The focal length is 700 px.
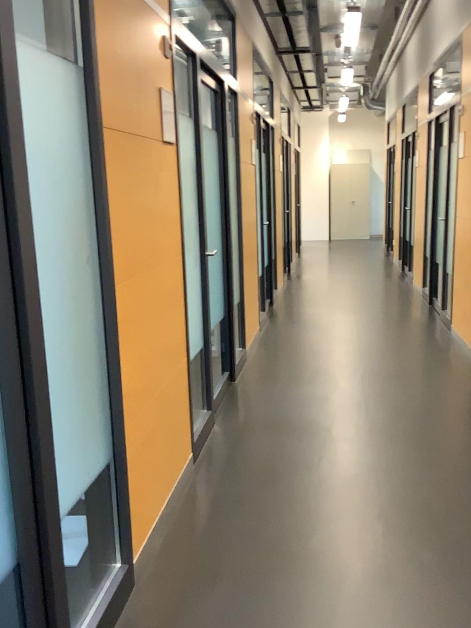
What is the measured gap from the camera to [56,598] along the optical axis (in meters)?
1.79

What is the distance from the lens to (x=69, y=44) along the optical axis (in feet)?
6.94

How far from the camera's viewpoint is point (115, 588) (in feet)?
7.56

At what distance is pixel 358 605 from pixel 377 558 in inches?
12.2

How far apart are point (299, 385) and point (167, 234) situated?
89.4 inches

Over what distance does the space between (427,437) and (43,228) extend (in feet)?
8.78

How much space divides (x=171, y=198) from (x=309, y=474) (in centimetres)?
148

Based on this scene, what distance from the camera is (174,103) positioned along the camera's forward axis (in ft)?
10.7

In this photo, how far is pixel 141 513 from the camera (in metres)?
2.57

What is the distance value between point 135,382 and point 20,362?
862 mm

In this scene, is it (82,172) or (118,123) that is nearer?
(82,172)

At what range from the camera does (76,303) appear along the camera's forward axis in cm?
208

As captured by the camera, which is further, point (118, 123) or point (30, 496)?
point (118, 123)

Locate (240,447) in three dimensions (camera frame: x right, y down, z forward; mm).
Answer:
(25, 734, 3801)

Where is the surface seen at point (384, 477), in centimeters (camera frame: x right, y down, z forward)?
(72, 79, 330)

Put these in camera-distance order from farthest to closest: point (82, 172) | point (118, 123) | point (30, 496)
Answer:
1. point (118, 123)
2. point (82, 172)
3. point (30, 496)

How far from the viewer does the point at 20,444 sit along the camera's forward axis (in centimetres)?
166

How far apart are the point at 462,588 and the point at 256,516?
0.93 meters

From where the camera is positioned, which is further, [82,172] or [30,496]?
[82,172]

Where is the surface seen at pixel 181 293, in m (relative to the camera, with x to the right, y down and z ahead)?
(-0.25, -0.09, 3.24)

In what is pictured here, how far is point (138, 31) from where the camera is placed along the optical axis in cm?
255

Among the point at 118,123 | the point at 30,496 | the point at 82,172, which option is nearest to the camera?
the point at 30,496

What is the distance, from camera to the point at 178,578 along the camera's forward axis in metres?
2.51
